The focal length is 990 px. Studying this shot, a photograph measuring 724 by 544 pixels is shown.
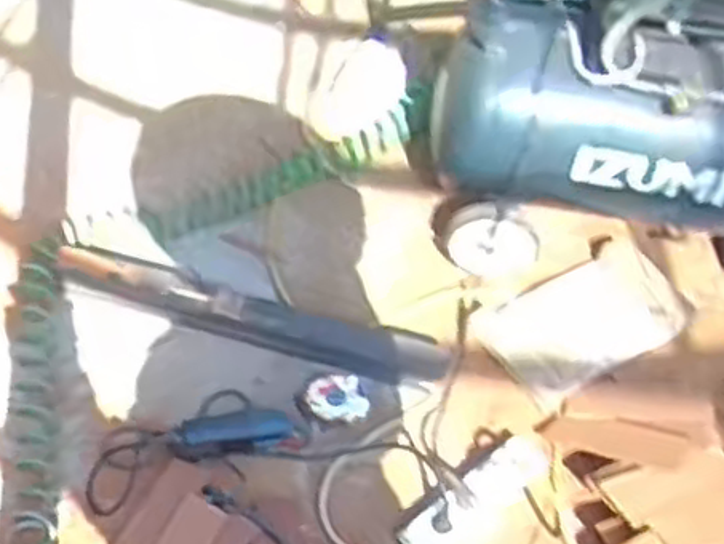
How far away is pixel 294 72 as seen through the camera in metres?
2.067

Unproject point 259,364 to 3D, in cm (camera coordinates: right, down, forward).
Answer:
(-16.2, 14.6, 154.7)

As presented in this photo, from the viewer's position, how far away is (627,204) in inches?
65.12

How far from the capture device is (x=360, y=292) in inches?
67.22

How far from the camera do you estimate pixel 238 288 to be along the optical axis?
1671mm

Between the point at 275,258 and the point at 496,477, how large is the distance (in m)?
0.534

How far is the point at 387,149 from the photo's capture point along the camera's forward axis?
188.6 cm

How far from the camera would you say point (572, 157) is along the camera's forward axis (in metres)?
1.603

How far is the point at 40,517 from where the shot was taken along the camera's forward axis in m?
1.314

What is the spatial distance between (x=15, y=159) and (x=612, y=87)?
3.374ft

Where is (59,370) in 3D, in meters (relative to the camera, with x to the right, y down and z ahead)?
(-0.467, 0.150, 1.473)

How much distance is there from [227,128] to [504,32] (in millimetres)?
562

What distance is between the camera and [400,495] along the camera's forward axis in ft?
4.811

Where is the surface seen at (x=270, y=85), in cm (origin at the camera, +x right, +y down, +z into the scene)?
(-19.2, -37.7, 206.8)

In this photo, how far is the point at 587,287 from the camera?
5.848 feet
